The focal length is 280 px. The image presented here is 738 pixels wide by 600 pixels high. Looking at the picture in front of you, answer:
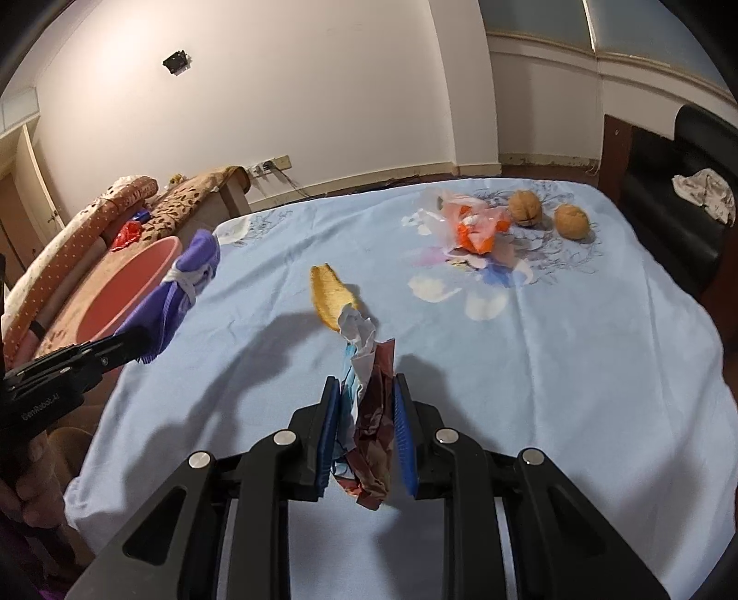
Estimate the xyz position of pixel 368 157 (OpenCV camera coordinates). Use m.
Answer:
(0.011, -0.935, 1.519)

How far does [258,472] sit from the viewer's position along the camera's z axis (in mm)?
61

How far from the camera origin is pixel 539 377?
0.446 feet

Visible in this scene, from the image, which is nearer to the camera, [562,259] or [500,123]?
[562,259]

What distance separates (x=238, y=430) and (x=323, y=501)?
0.07 meters

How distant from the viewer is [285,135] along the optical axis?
1.40 metres

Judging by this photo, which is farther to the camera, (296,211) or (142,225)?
(142,225)

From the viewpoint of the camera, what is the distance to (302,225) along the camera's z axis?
31.0cm

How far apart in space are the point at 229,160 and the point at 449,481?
1.97m

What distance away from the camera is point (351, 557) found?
0.308 ft

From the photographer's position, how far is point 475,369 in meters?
0.15

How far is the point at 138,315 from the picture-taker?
0.448 feet

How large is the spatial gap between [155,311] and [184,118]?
76.03 inches

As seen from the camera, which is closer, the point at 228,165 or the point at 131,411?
the point at 131,411

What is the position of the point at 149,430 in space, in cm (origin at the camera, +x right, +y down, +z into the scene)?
(-17.1, 9.2, 16.0)

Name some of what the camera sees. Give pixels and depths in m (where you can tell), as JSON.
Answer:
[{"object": "scrunched clear-and-orange plastic bag", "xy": [471, 226]}, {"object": "crumpled wrapper", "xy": [369, 397], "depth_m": 0.106}]

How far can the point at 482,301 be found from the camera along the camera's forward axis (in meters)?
0.18

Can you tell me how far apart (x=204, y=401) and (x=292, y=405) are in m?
0.07
